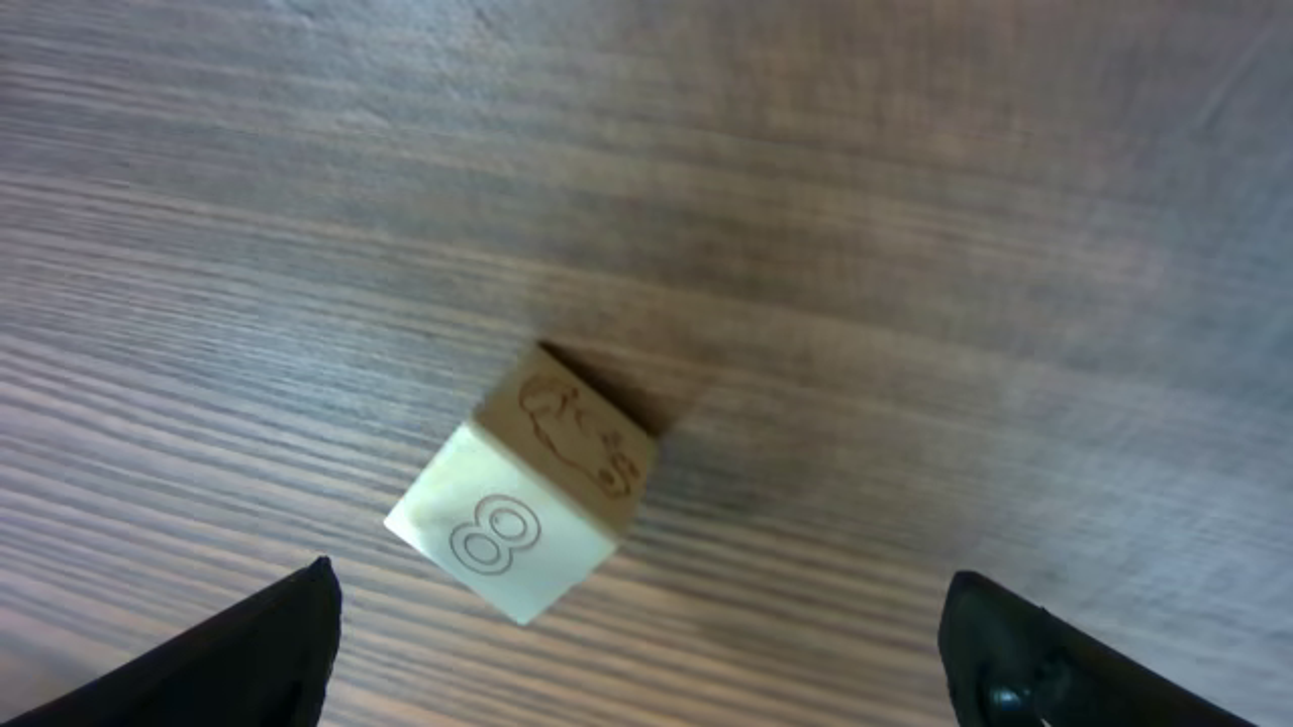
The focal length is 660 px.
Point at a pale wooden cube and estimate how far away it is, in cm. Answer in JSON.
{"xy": [514, 511], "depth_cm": 10.3}
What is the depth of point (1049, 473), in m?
0.112
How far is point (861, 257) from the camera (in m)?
0.102
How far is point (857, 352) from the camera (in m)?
0.109
